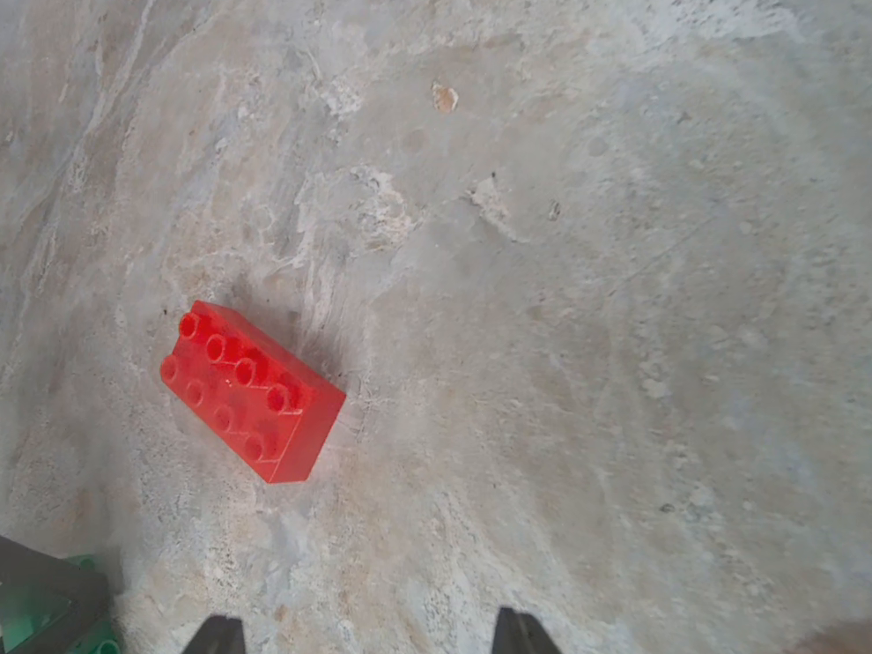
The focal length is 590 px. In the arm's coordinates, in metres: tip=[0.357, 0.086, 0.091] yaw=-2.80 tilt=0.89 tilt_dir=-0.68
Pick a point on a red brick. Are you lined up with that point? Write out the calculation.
Red brick: at (249, 391)
Going straight down, the gripper lands at: (526, 571)
Error right in the picture ≈ -0.081 m
Error up in the picture ≈ 0.047 m
Picture right, in the arm's axes = (cos(yaw), sin(yaw)) = (cos(-2.80), sin(-2.80)) = (-0.942, -0.335)
Picture up, in the arm's axes = (-sin(yaw), cos(yaw)) = (0.335, -0.942)
Move = error right × picture right + error up × picture up = -0.081 × (-0.942, -0.335) + 0.047 × (0.335, -0.942) = (0.092, -0.017) m
Target = tip + move = (0.357, 0.086) + (0.092, -0.017) = (0.449, 0.069) m
Distance to move = √(0.092² + (-0.017)²) = 0.094 m
Lined up (within 0.02 m)? 0.094 ≥ 0.02, so no
